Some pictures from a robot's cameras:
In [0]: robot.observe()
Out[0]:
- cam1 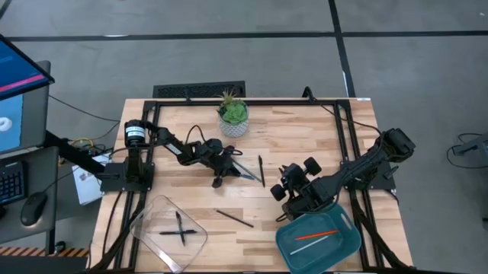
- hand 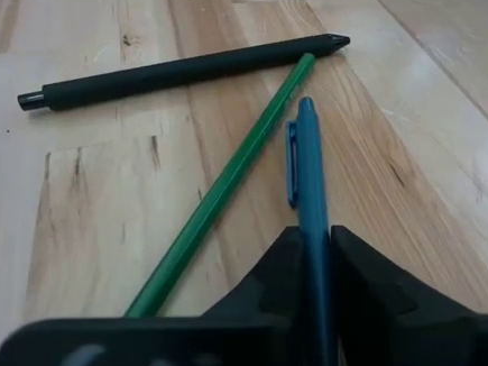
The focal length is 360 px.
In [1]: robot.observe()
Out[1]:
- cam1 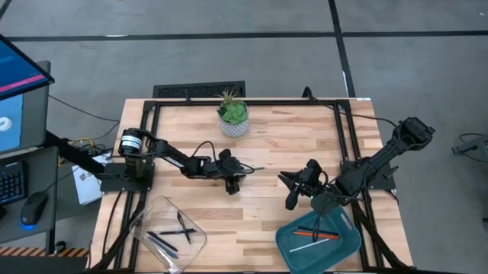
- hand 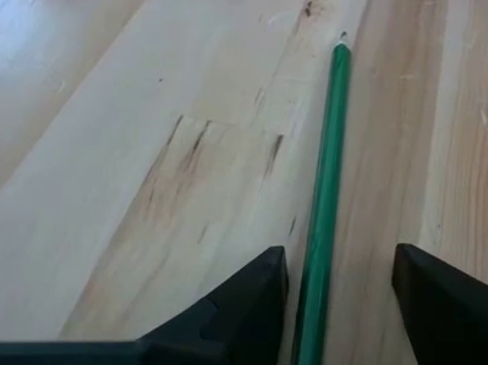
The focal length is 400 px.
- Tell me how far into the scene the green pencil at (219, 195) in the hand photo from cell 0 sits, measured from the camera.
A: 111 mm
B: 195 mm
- A
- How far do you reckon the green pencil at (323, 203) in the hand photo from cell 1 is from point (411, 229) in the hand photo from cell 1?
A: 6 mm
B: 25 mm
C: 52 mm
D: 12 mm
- B
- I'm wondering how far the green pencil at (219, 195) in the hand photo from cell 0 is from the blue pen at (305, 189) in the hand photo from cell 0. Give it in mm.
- 26 mm
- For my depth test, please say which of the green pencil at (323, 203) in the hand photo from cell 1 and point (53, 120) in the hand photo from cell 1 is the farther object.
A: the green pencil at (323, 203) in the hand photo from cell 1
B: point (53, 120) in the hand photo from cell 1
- B
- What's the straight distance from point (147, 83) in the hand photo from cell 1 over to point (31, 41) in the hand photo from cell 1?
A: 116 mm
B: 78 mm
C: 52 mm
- C
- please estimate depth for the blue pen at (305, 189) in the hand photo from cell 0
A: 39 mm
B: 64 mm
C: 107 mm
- C
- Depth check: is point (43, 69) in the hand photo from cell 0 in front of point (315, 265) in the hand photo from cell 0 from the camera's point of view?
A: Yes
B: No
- B
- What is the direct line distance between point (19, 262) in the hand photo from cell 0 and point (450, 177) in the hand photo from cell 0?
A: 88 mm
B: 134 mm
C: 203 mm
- B
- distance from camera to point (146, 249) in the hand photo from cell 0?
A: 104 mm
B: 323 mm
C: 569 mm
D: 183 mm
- A
